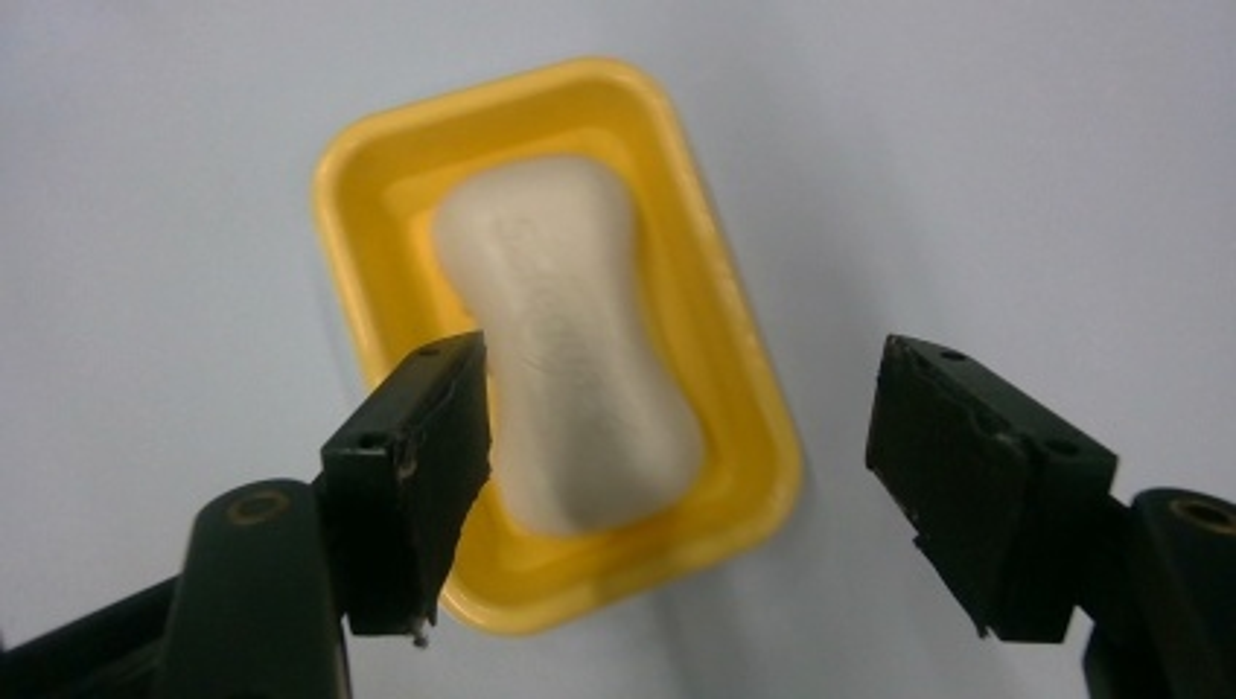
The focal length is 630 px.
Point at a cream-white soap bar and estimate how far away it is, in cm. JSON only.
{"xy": [599, 444], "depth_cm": 14.1}
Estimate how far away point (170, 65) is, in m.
0.184
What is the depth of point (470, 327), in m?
0.170
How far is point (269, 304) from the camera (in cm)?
17.9
